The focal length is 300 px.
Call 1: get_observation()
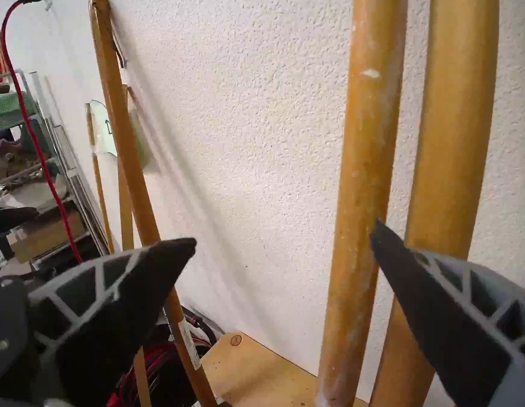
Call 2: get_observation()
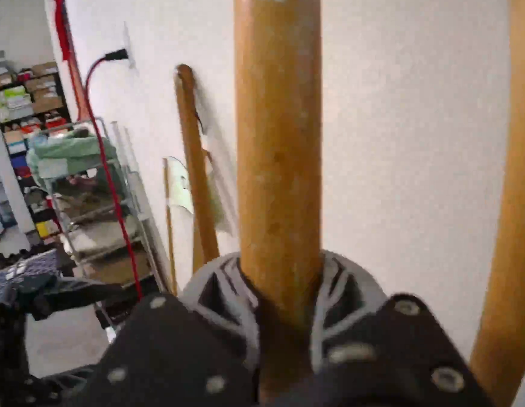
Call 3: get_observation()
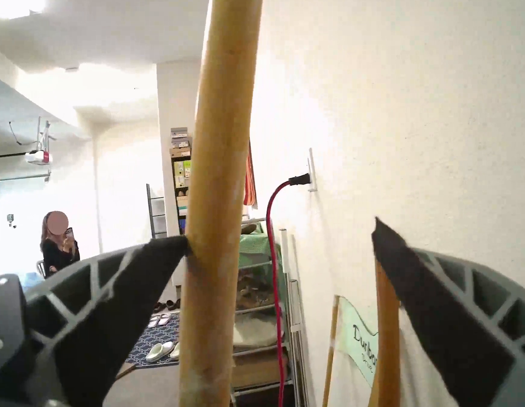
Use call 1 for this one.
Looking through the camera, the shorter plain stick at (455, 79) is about 103 mm away.
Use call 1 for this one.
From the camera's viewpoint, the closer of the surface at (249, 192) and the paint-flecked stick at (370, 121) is the paint-flecked stick at (370, 121).
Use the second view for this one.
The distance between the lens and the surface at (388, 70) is 223 mm.
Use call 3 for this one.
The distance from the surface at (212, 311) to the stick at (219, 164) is 59 mm.
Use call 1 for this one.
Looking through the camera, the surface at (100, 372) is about 73 mm away.
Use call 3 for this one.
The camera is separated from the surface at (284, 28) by 845 mm.
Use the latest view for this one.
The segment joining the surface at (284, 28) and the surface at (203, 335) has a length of 943 mm.
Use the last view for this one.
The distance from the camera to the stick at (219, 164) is 115 mm.
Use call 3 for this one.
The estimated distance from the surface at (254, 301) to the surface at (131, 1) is 3046 mm.
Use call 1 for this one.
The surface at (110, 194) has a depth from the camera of 845 mm.
